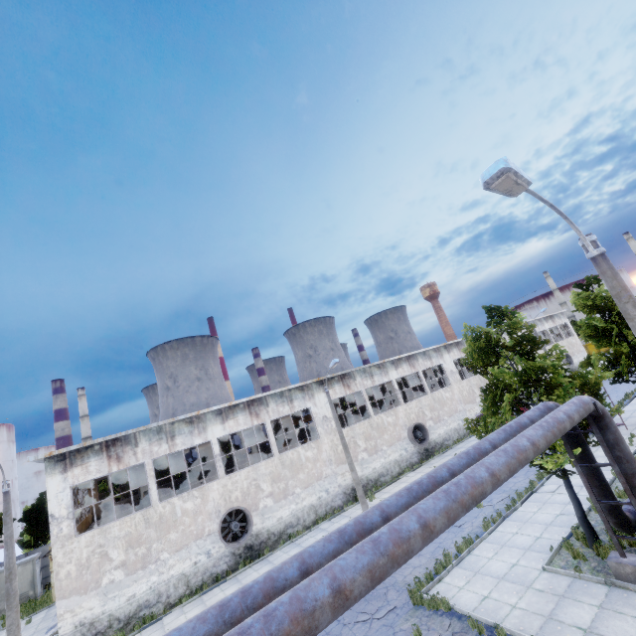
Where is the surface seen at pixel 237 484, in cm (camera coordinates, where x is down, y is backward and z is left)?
(1138, -2175, 554)

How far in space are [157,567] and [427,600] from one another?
15.4 metres

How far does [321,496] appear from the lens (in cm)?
2411

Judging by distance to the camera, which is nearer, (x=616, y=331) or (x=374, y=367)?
(x=616, y=331)

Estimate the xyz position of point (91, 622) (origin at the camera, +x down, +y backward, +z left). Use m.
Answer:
(15.50, -16.19, 11.51)

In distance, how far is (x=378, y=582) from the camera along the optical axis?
474 centimetres

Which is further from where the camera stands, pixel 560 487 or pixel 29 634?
pixel 29 634

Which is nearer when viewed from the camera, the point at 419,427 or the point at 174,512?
the point at 174,512

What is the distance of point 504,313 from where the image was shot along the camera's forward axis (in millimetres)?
12664

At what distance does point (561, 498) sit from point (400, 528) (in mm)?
15335

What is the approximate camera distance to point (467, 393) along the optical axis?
3650 cm

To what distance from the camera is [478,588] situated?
37.0 ft

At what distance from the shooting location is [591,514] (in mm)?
13305

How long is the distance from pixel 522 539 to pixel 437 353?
2468 centimetres

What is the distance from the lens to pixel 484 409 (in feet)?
42.6

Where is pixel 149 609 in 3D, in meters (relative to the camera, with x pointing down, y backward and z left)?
(15.92, -17.36, 9.20)

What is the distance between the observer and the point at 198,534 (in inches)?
774

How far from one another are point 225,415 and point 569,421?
2030 cm

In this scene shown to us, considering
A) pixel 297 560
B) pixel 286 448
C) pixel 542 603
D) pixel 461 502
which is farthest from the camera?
pixel 286 448

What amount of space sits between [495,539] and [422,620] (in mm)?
5313

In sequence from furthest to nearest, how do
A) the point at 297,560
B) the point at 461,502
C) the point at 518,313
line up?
1. the point at 518,313
2. the point at 461,502
3. the point at 297,560

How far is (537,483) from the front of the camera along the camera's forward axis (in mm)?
17469

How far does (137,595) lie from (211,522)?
471 centimetres
